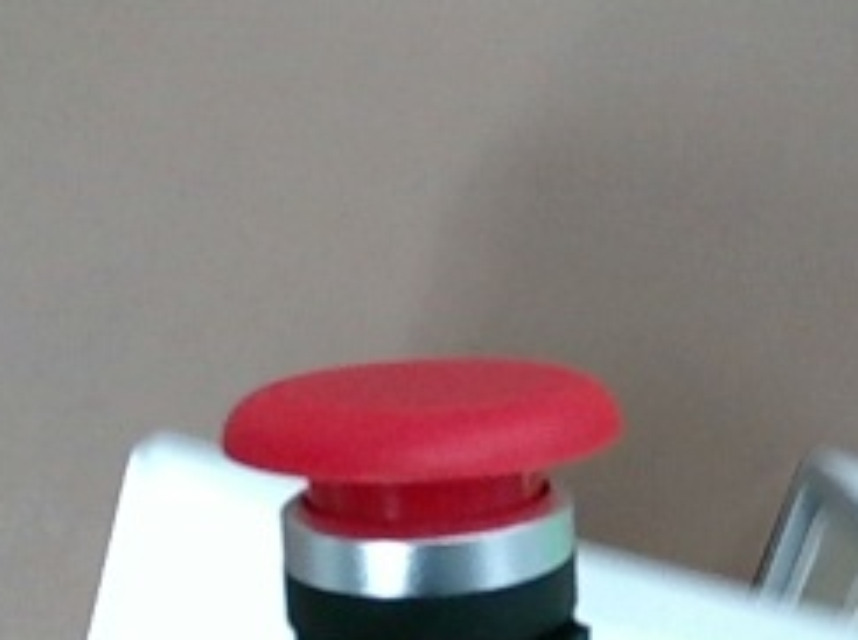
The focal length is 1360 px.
Operator: How far is the red button at 418,428 from where the picture was taken?
[A] 64 millimeters
[B] 128 millimeters
[C] 16 millimeters
[D] 31 millimeters
Robot: B
Operator: Length of the red button at 418,428?
[A] 37 millimeters
[B] 26 millimeters
[C] 18 millimeters
[D] 54 millimeters
Robot: A
